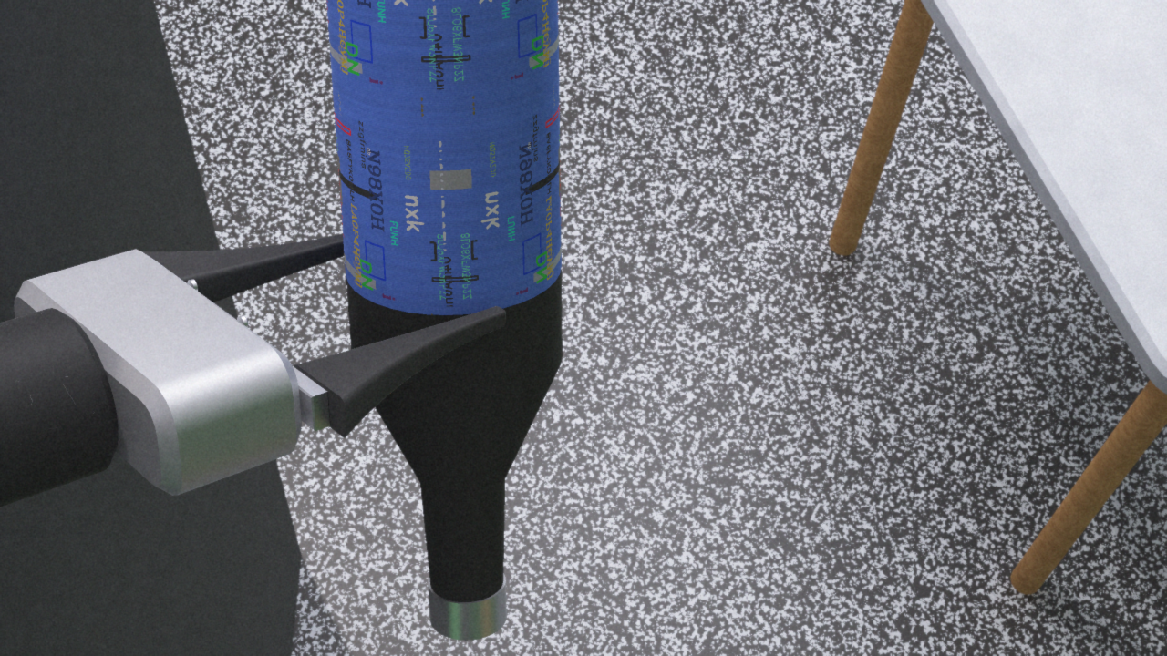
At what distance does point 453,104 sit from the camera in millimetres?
607

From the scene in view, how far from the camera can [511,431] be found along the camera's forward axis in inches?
26.75

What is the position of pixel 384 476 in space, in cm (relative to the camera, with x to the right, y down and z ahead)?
(-18.5, 13.8, 177.0)

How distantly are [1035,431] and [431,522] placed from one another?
120.9cm

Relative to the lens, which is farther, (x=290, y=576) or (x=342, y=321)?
(x=342, y=321)

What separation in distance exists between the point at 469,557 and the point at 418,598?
3.357 ft

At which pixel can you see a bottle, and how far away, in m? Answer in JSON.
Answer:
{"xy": [454, 251], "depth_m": 0.631}

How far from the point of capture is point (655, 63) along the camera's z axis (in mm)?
1991

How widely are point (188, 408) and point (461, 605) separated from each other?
0.641 feet

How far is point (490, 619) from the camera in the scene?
28.75 inches

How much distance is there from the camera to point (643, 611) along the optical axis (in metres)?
1.722

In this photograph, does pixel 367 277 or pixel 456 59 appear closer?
pixel 456 59

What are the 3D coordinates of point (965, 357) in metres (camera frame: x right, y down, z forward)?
(0.371, 0.029, 1.851)

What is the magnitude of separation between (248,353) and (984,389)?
1.349 meters

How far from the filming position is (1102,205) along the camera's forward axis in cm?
139.5

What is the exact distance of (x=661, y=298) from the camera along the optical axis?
186.6 centimetres

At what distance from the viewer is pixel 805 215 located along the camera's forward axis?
191.5 cm

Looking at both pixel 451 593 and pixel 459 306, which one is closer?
pixel 459 306
